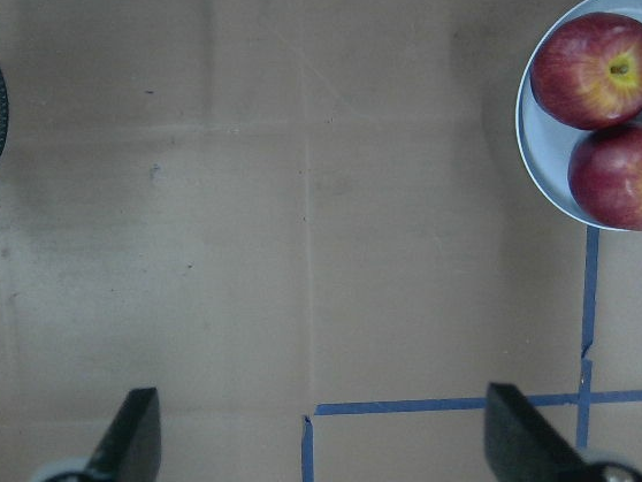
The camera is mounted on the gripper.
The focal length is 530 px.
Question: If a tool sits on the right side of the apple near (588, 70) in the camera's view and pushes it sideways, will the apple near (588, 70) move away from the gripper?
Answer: no

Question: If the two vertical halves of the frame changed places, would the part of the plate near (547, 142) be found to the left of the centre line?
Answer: yes

